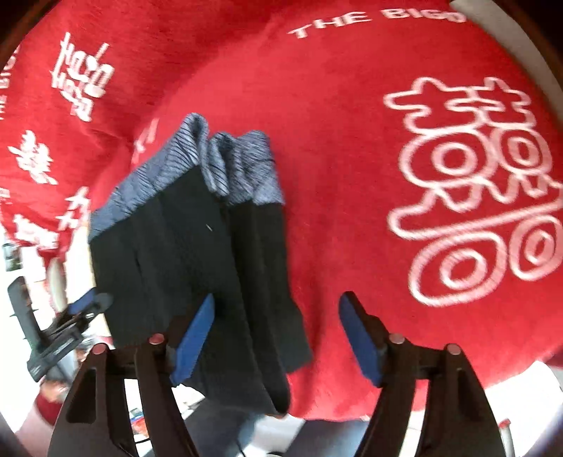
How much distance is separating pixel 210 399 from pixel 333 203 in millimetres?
162

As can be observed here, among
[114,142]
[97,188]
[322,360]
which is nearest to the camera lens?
[322,360]

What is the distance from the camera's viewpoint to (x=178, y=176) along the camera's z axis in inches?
5.42

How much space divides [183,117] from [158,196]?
0.523 feet

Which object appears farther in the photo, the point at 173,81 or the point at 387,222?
the point at 173,81

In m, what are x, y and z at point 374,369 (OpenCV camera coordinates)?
(0.036, 0.049, 0.063)

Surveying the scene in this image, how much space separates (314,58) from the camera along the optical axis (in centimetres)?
14.9

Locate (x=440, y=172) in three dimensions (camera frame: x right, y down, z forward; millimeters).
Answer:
(106, -42, 106)

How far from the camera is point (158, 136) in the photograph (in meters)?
0.264

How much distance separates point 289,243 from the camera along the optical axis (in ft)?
0.506

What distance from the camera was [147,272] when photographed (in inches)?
5.71

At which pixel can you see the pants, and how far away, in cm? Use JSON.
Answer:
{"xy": [197, 267], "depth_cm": 13.0}

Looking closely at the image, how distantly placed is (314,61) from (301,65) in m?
0.013

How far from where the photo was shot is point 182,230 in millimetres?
134

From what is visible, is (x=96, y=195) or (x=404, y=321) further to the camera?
(x=96, y=195)

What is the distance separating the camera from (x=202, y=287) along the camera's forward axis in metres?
0.129

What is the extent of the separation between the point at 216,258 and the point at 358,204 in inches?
3.79

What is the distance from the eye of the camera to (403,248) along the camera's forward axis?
11.9cm
